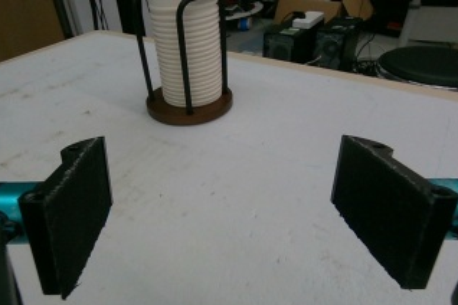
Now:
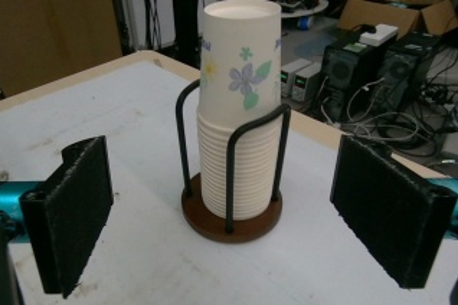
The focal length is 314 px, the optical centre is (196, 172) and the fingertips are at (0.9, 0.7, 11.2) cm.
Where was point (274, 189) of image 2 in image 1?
[223, 81]
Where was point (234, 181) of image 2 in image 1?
[187, 63]
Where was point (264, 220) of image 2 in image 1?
[219, 105]
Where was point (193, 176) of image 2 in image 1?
[156, 89]
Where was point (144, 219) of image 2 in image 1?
[115, 122]
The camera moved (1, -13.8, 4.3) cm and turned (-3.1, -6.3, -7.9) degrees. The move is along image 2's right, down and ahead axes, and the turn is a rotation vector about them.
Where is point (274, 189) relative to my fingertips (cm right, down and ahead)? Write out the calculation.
In image 1: (223, 81)
Lens distortion: small
With the camera's turn undone = (223, 81) rotated by (3.1, 6.3, 7.9) degrees = (273, 68)
Shift in y = 68 - 189 = -121 px
Pixels from centre = 68 - 172 = -104 px
Depth = (focal length * move down - pixels from centre * move ahead) / shift = (314 * (-13.8) - (-104) * 4.3) / (-121) = (-4333.2 - (-447.2)) / (-121) = -3886 / (-121) = 32.1 cm
Right of the camera = (x - centre x) * depth / focal length = (274 - 196) * 32.1 / 314 = 8.0 cm
Down from the camera = (y - centre y) * depth / focal length = (189 - 172) * 32.1 / 314 = 1.7 cm
Offset = (right, down, depth) - fingertips = (8.0, 1.7, 32.1) - (0.9, 0.7, 11.2) = (7.1, 1.0, 20.9) cm
Would the fingertips close on that exact spot? no
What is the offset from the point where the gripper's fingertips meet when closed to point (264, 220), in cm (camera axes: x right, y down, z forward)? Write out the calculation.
In image 1: (219, 105)
Lens distortion: small
With the camera's turn undone = (219, 105) rotated by (3.1, 6.3, 7.9) degrees = (265, 92)
Shift in y = 92 - 220 = -128 px
Pixels from centre = 92 - 172 = -80 px
Depth = (focal length * move down - pixels from centre * move ahead) / shift = (314 * (-13.8) - (-80) * 4.3) / (-128) = (-4333.2 - (-344)) / (-128) = -3989.2 / (-128) = 31.2 cm
Right of the camera = (x - centre x) * depth / focal length = (264 - 196) * 31.2 / 314 = 6.8 cm
Down from the camera = (y - centre y) * depth / focal length = (220 - 172) * 31.2 / 314 = 4.8 cm
Offset = (right, down, depth) - fingertips = (6.8, 4.8, 31.2) - (0.9, 0.7, 11.2) = (5.9, 4.1, 20.0) cm
Would the fingertips close on that exact spot? no
